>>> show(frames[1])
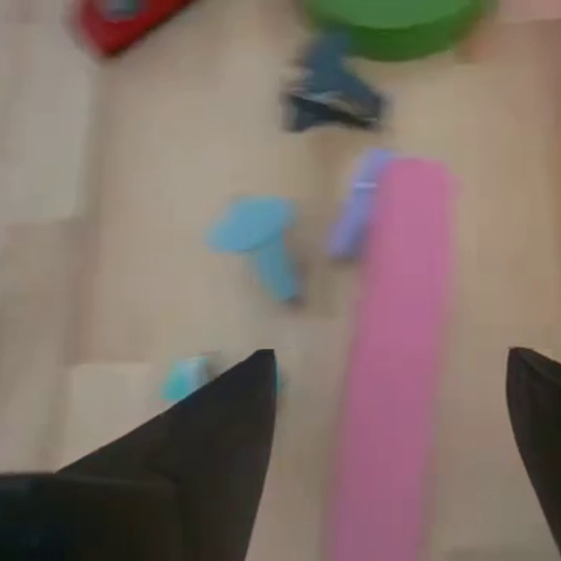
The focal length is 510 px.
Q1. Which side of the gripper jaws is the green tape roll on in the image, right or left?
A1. right

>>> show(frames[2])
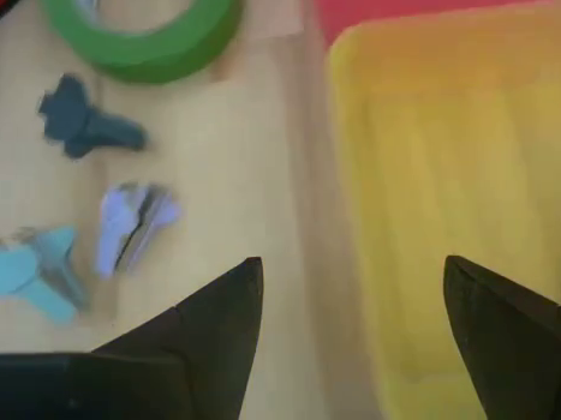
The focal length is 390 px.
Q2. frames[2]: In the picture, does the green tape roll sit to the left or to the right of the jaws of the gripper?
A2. left

